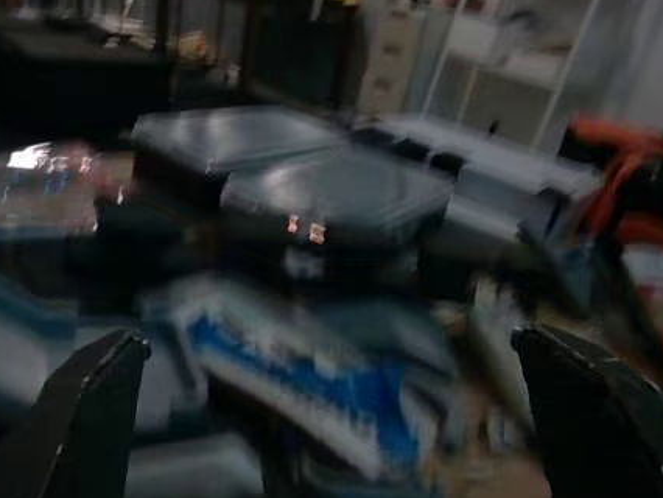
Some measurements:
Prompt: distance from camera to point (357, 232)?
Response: It's 295 mm away.

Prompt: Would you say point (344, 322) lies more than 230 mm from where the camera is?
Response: Yep.

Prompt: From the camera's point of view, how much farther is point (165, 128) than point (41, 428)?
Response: Roughly 348 mm farther from the camera.

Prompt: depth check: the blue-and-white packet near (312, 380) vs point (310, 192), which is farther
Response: Point (310, 192) sits farther back.

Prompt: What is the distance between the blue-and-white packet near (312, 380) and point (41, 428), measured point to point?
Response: ~160 mm

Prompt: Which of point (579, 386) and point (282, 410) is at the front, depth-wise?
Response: Point (579, 386) is closer.

